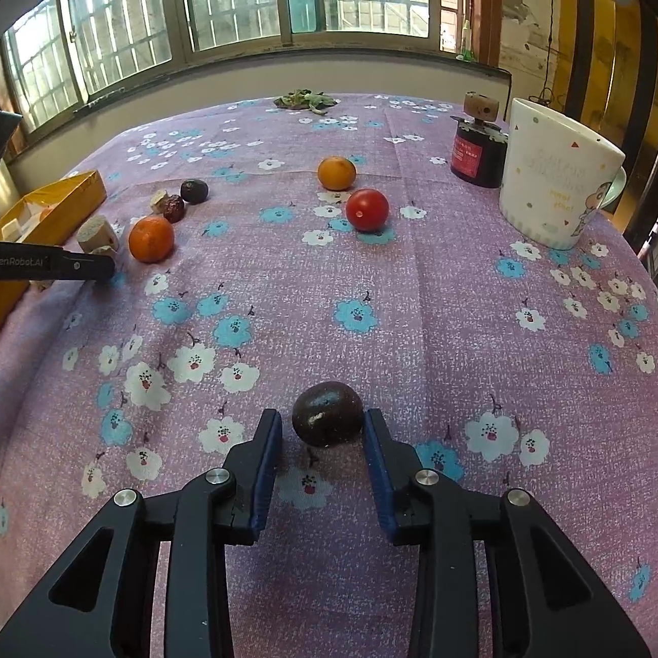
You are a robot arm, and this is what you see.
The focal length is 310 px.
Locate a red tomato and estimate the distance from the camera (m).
(367, 209), 0.186 meters
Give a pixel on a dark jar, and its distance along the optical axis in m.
(479, 152), 0.222 meters
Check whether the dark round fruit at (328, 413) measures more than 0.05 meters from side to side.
no
